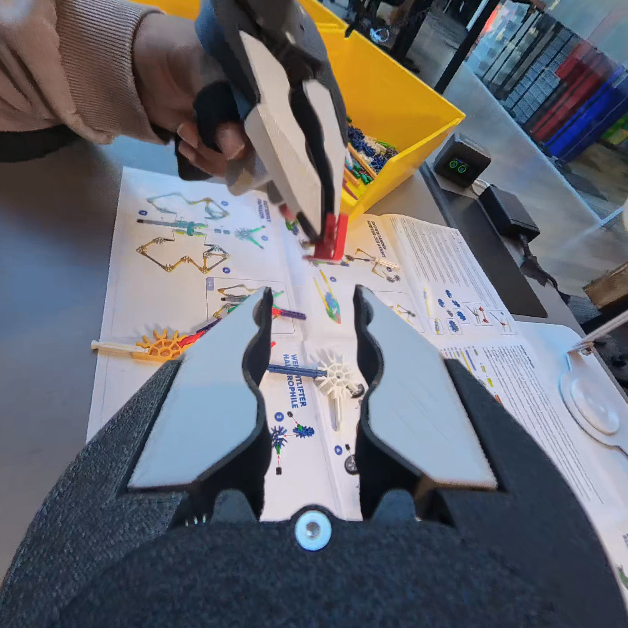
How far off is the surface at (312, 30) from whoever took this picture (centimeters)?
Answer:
Approximately 20.1 cm.
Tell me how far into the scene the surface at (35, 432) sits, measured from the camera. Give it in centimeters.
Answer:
Approximately 17.4 cm.
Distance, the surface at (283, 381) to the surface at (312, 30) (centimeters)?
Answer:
Approximately 23.0 cm.
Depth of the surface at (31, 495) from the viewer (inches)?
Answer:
Approximately 6.3 in.
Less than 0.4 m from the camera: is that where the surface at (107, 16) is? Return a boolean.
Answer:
True
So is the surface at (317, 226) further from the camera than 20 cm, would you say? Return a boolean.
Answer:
False
